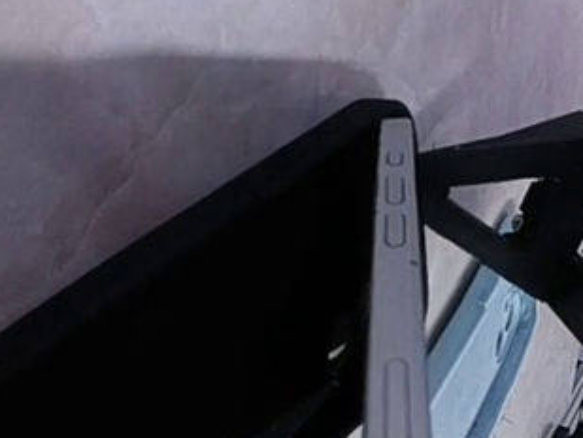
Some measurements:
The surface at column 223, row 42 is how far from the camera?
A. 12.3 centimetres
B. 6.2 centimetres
A.
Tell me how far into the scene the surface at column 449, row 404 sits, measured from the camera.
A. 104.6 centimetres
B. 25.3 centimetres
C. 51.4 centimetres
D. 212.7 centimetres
B.
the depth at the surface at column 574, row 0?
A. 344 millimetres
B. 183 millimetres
A.
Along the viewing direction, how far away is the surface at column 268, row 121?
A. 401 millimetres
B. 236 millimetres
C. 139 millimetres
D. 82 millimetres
C.
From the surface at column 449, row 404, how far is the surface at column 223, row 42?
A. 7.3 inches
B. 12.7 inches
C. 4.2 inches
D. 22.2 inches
A.
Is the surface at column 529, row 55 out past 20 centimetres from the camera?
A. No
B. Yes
B.
